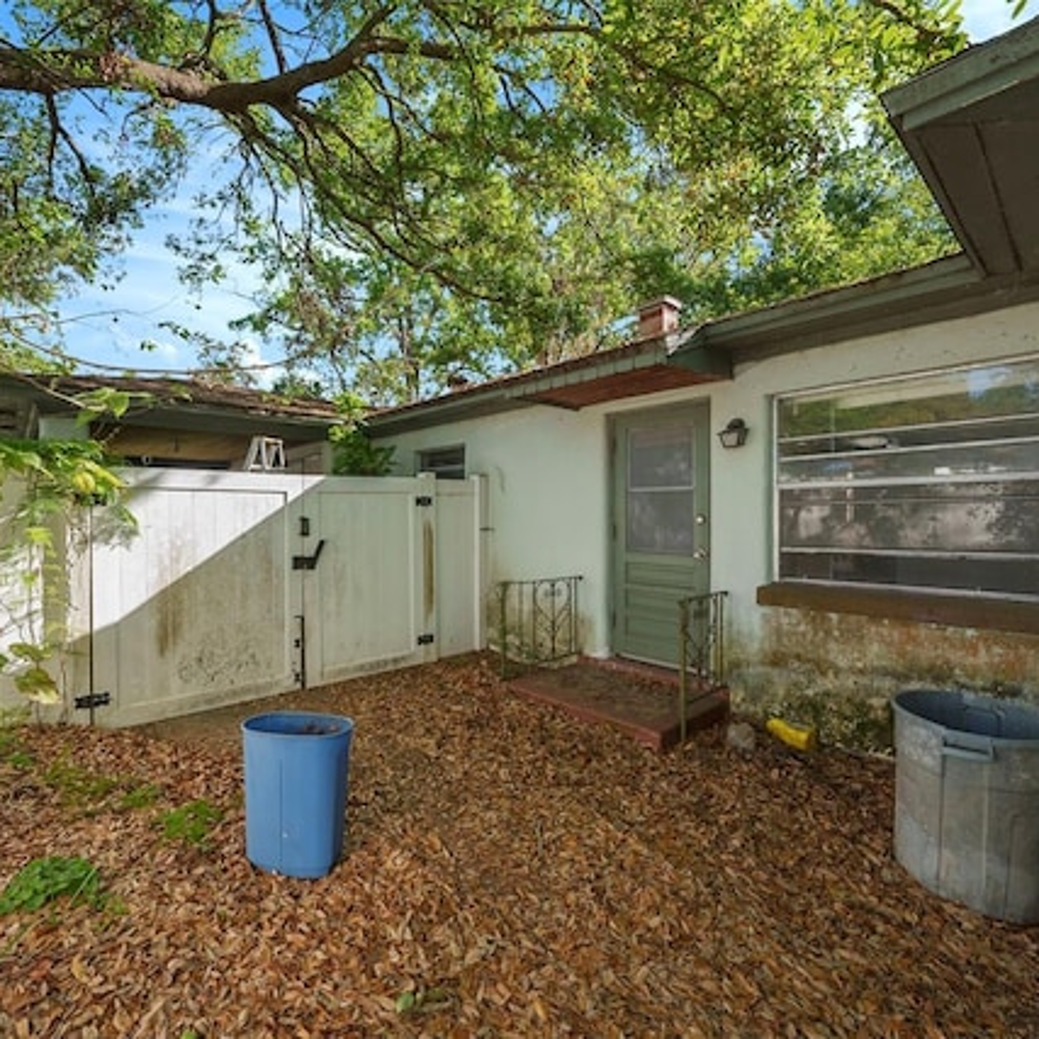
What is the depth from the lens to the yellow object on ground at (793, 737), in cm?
411.3
